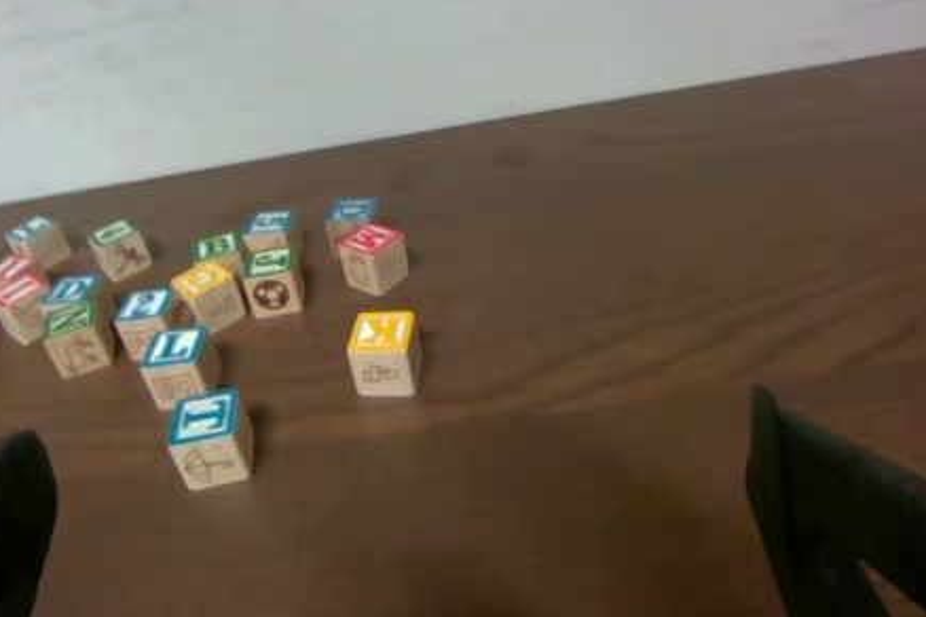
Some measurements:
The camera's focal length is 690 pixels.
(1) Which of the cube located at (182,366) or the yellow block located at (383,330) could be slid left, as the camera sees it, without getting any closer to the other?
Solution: the cube
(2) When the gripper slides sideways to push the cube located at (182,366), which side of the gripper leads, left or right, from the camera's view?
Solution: left
